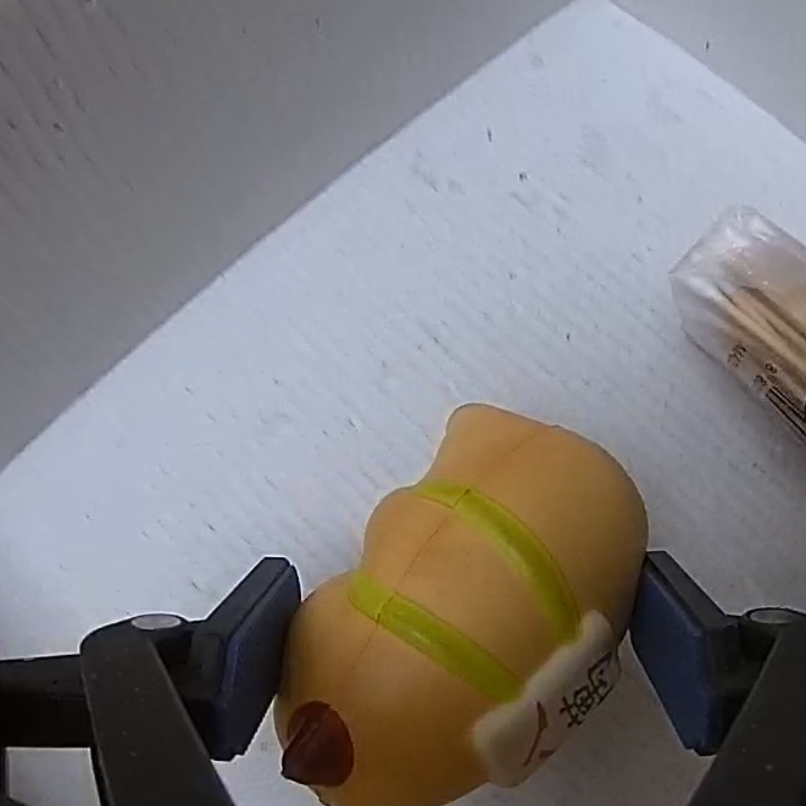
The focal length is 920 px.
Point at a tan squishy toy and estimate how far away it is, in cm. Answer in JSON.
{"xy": [435, 671], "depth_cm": 12.0}
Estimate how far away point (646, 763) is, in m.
0.17
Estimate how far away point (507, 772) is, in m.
0.12
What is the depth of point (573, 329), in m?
0.22
